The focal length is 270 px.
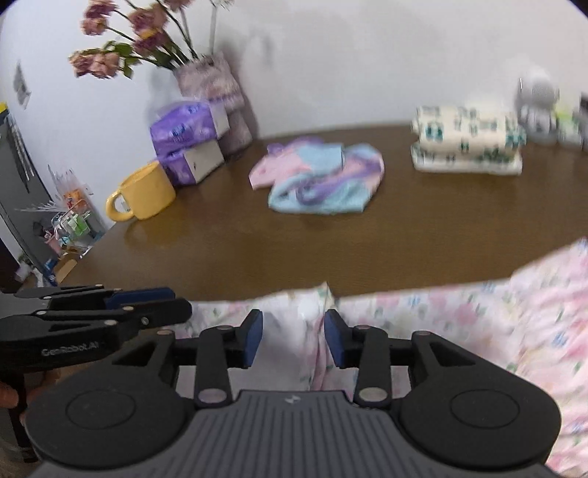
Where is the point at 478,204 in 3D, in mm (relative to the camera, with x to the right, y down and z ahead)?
(197, -48, 243)

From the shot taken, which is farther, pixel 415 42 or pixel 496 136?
pixel 415 42

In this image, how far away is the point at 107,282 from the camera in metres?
0.34

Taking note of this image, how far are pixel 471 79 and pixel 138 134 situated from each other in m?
1.03

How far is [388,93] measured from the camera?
1.542 feet

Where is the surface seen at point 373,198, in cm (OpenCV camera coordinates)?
(9.1, -5.9, 30.2)

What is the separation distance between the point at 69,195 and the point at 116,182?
0.68 metres

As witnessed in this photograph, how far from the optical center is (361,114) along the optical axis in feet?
1.72

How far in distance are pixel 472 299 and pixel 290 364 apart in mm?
123

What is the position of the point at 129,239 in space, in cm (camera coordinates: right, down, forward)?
(-29.0, -1.8, 42.3)

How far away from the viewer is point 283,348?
0.457 ft

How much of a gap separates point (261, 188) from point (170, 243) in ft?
0.51

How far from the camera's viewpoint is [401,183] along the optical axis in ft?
1.02

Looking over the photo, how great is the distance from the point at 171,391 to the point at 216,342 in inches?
1.12

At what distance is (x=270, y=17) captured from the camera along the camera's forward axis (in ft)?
1.42

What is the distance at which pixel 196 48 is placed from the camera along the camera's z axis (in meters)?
0.52

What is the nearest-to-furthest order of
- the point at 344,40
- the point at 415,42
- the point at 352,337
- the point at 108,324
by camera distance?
the point at 352,337 → the point at 108,324 → the point at 415,42 → the point at 344,40

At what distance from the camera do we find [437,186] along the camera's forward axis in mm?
285

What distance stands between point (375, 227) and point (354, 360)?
7.53 inches

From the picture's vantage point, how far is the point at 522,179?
0.25 meters

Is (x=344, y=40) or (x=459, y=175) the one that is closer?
(x=459, y=175)

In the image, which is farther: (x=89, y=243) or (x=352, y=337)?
(x=89, y=243)

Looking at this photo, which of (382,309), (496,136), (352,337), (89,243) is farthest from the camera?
(89,243)
